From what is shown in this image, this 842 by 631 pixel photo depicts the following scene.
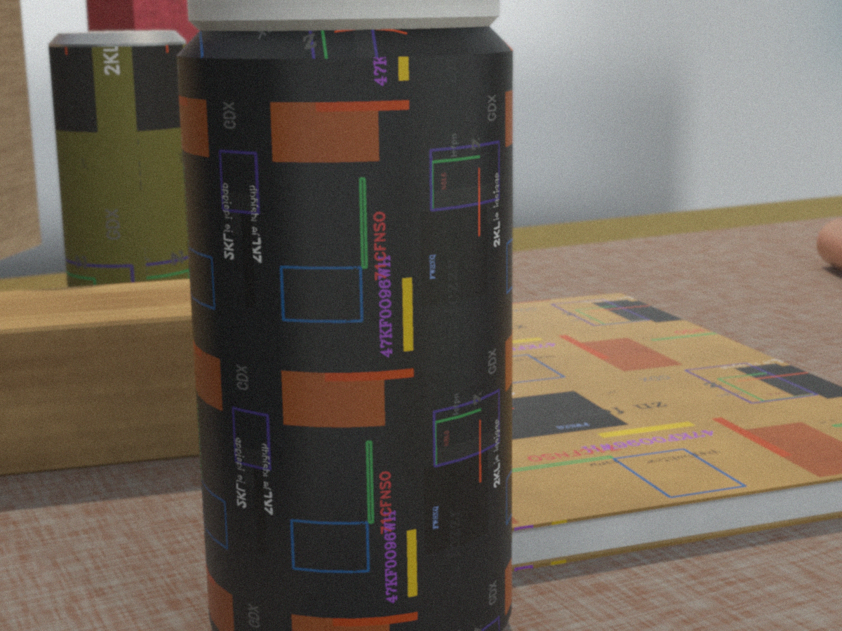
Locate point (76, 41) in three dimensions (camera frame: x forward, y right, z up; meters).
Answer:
(0.482, -0.130, 0.103)

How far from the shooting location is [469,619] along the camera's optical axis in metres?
0.27

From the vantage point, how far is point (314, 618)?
0.26 metres

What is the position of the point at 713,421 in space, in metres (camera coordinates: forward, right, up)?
(0.406, 0.093, -0.034)

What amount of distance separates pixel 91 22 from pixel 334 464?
168.3cm

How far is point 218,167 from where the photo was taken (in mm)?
250

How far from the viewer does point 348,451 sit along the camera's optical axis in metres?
0.25

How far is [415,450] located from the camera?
0.26 metres

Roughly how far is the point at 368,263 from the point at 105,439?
19.2 cm

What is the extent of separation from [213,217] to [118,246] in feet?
0.84

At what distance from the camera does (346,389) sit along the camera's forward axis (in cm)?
25.0

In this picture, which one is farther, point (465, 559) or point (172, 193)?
point (172, 193)

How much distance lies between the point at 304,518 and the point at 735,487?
0.472 ft

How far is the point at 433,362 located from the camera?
0.25m

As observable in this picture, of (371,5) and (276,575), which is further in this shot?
(276,575)

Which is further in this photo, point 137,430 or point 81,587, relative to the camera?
point 137,430

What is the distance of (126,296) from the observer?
1.427 ft
